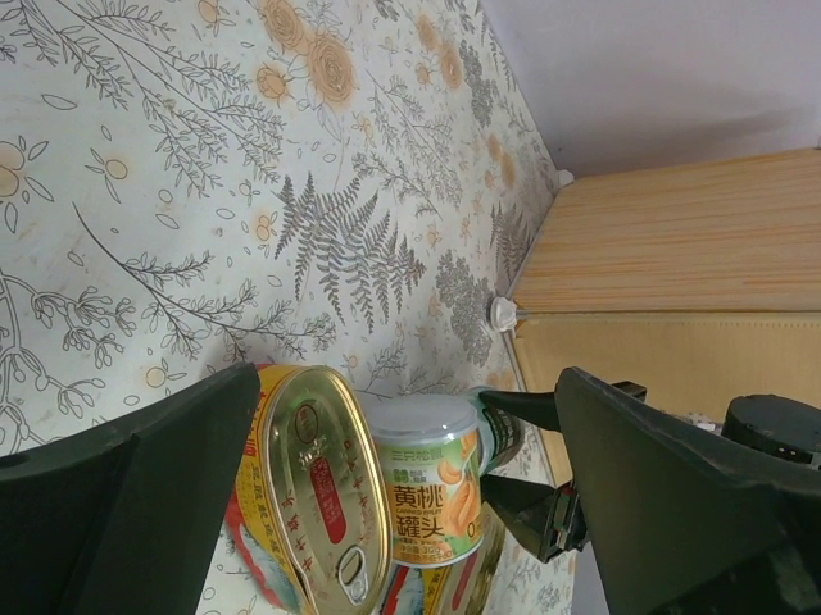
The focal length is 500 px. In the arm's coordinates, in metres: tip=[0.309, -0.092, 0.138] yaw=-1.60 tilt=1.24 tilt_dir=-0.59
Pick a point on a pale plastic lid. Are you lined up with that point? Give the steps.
Pale plastic lid: pixel (412, 419)
Spot straight below the gripper: (158, 364)
Error right in the image ≈ 0.134 m
Error up in the image ≈ -0.036 m
Image right, in the arm's axes = (cos(yaw), sin(yaw)) = (cos(-1.60), sin(-1.60)) = (-0.029, -1.000)
Image up, in the arm's axes = (-sin(yaw), cos(yaw)) = (1.000, -0.029)
Move = error right × image right + error up × image up = 0.134 × (-0.029, -1.000) + (-0.036) × (1.000, -0.029) = (-0.040, -0.133) m
Target = tip + move = (0.309, -0.092) + (-0.040, -0.133) = (0.269, -0.225) m
Length of the move = √((-0.040)² + (-0.133)²) = 0.139 m
Lined up (within 0.02 m)? 0.139 ≥ 0.02, so no
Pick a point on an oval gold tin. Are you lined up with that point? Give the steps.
Oval gold tin: pixel (312, 499)
Spot straight below the gripper: (158, 364)
Error right in the image ≈ 0.058 m
Error up in the image ≈ -0.066 m
Image right, in the arm's axes = (cos(yaw), sin(yaw)) = (cos(-1.60), sin(-1.60)) = (-0.029, -1.000)
Image up, in the arm's axes = (-sin(yaw), cos(yaw)) = (1.000, -0.029)
Move = error right × image right + error up × image up = 0.058 × (-0.029, -1.000) + (-0.066) × (1.000, -0.029) = (-0.068, -0.056) m
Target = tip + move = (0.309, -0.092) + (-0.068, -0.056) = (0.241, -0.148) m
Length of the move = √((-0.068)² + (-0.056)²) = 0.088 m
Lined up (within 0.02 m)? 0.088 ≥ 0.02, so no
